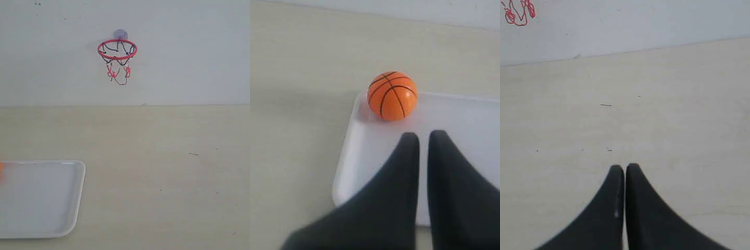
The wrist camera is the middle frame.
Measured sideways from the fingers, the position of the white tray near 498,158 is 3 inches right.
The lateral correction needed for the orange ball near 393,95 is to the left.
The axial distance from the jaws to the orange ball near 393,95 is 9 inches.
